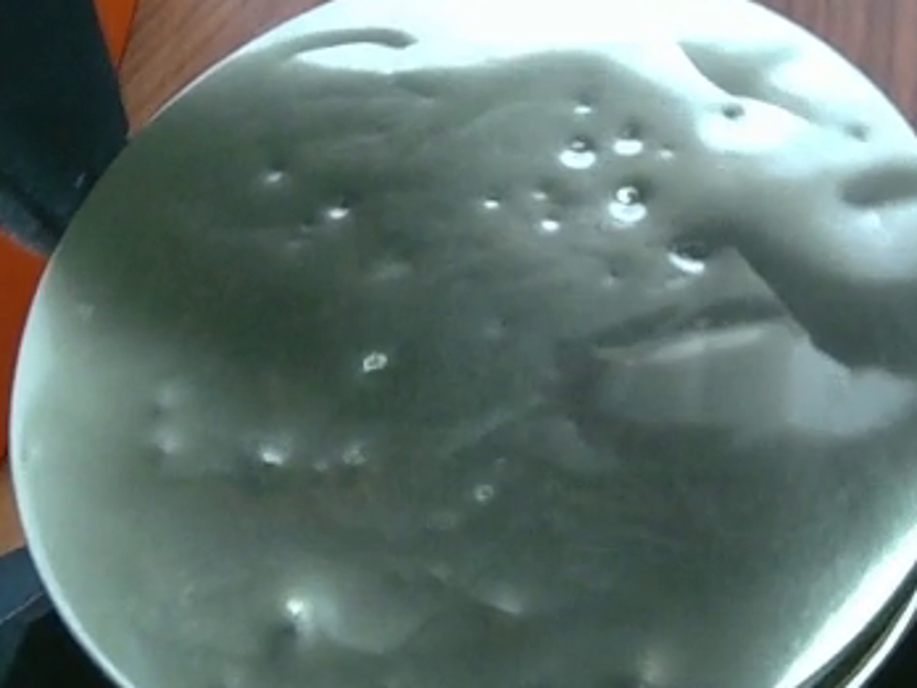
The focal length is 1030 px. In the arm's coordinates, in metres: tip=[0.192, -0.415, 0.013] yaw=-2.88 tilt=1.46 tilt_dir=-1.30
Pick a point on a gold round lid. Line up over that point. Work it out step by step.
Gold round lid: pixel (501, 362)
Where the gripper would land: (558, 473)
Gap right in the picture ≈ 0.005 m, ignoring height (the point only appears left of the landing spot because of the viewpoint)
Gap up in the picture ≈ -0.023 m, ignoring height (the point only appears above the landing spot because of the viewpoint)
Picture right, in the arm's axes = (cos(yaw), sin(yaw)) = (cos(-2.88), sin(-2.88)) = (-0.966, -0.259)
Picture up, in the arm's axes = (-sin(yaw), cos(yaw)) = (0.259, -0.966)
Move = gap right · picture right + gap up · picture up = 0.005 · (-0.966, -0.259) + (-0.023) · (0.259, -0.966) = (-0.011, 0.021) m
Target = tip + move = (0.192, -0.415) + (-0.011, 0.021) = (0.181, -0.394) m
Length of the move = √((-0.011)² + 0.021²) = 0.024 m
Lined up already (within 0.02 m)? 0.024 ≥ 0.02, so no
